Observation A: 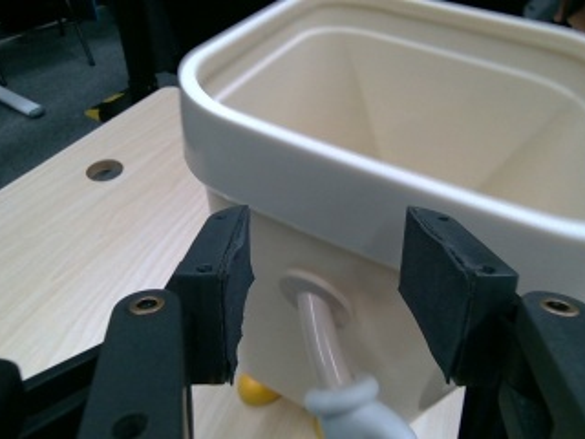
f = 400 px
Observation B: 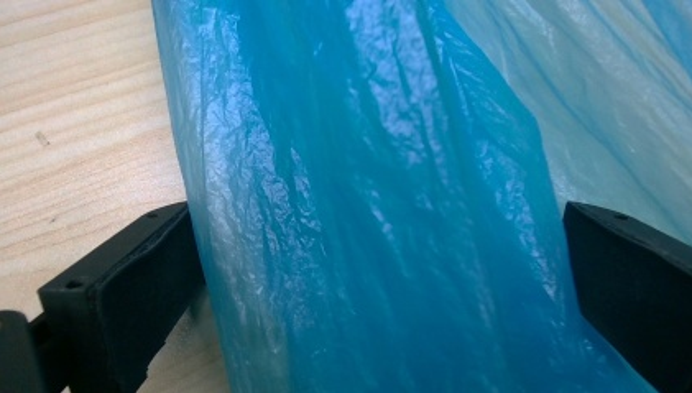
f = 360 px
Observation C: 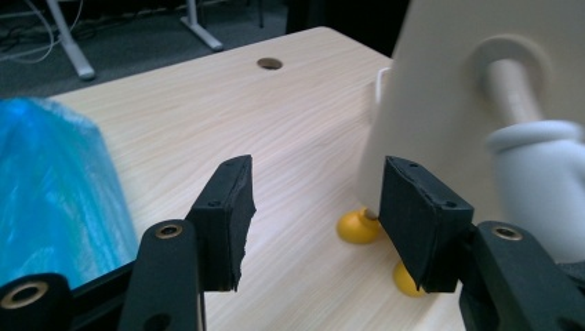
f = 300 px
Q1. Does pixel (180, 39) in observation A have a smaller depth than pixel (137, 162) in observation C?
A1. Nope.

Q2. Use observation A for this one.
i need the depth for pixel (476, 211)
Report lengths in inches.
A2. 3.8 inches.

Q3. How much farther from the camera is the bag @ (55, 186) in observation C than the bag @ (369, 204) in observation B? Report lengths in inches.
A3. 7.5 inches.

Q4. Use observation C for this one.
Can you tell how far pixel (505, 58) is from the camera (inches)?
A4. 5.3 inches.

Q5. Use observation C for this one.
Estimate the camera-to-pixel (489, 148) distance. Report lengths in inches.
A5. 4.8 inches.

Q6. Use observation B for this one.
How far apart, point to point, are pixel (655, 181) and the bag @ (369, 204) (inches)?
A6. 2.9 inches.

